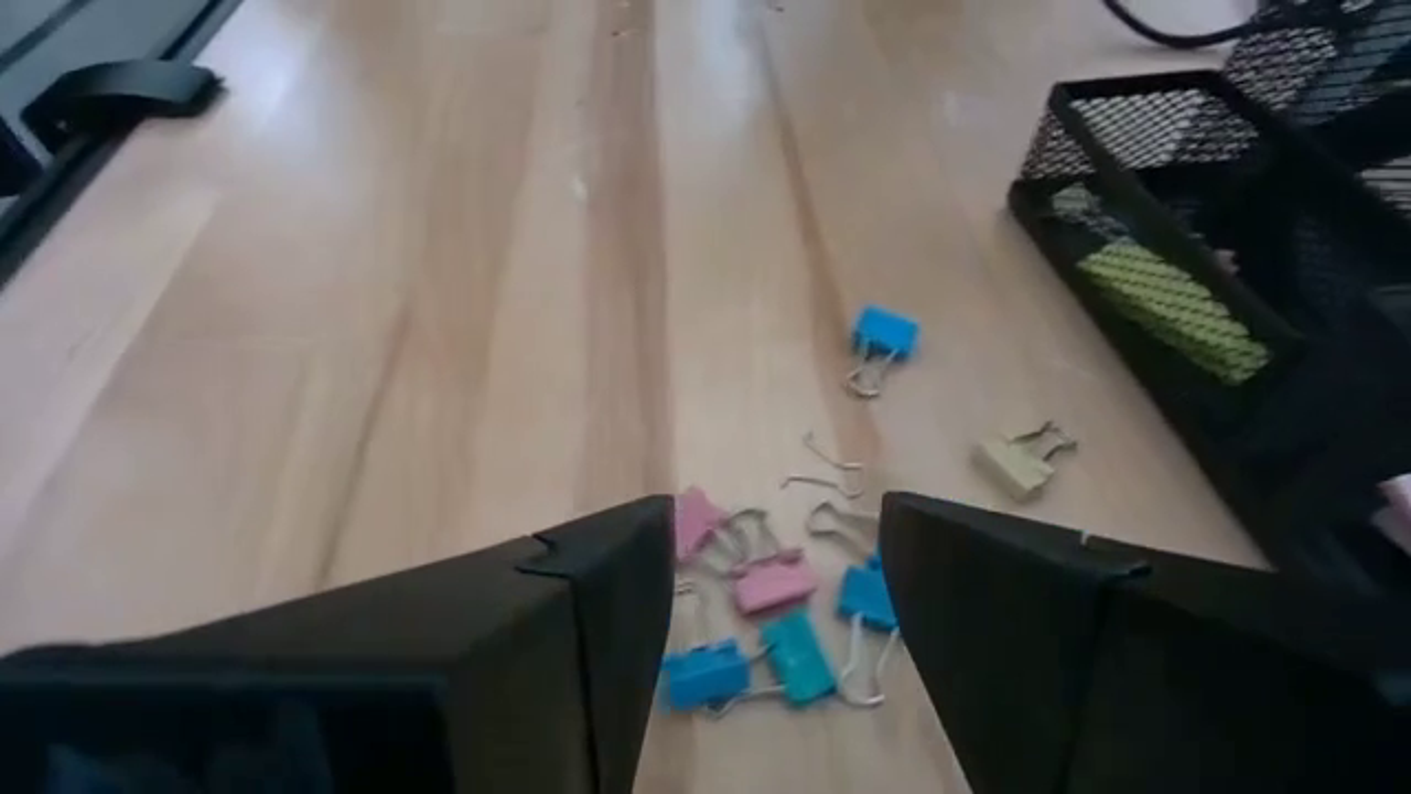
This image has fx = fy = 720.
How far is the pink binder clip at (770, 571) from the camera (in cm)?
16.0
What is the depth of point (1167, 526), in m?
0.157
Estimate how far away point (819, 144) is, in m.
0.250
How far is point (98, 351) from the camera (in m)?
0.184
